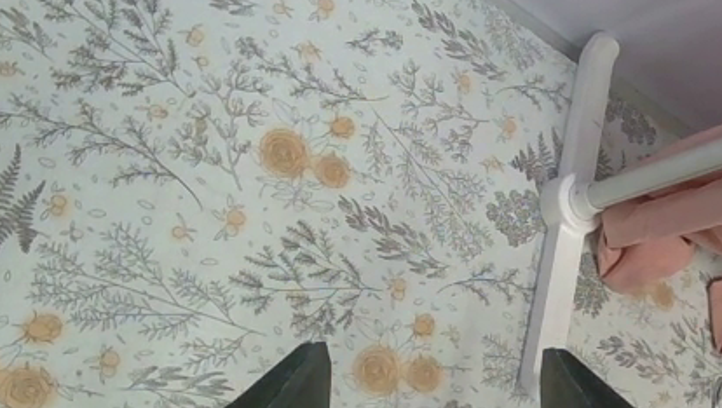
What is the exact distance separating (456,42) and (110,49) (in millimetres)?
296

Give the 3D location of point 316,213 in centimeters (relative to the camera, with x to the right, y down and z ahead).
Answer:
(-3.3, 0.8, 59.2)

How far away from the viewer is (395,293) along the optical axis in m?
0.602

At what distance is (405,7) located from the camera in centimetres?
67.9

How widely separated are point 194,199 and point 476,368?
26.2cm

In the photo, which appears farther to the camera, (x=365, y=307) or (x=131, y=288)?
(x=365, y=307)

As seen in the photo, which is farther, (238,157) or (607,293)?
(607,293)

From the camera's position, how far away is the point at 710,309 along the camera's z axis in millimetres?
739

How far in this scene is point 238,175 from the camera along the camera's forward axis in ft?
1.889

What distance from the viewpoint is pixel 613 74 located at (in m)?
0.769

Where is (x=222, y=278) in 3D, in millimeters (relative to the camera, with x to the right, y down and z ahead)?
(-98, 54, 550)

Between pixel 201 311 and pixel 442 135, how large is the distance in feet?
0.846

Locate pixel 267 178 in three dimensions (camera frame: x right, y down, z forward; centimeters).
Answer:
(-6.9, -1.8, 58.4)

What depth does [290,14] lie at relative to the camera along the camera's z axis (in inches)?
24.79

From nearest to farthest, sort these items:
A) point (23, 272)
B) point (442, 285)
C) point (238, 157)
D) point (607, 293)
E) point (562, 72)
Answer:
point (23, 272) → point (238, 157) → point (442, 285) → point (607, 293) → point (562, 72)

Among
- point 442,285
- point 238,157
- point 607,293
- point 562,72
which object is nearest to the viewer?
point 238,157

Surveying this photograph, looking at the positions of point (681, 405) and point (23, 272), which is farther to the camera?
point (681, 405)

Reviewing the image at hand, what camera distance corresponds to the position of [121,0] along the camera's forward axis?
0.576 meters

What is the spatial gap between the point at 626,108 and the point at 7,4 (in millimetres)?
561

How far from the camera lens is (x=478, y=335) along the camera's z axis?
0.622 m

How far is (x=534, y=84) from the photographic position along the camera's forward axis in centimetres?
72.0

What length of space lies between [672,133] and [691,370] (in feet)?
0.841

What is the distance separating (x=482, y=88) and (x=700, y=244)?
0.868ft
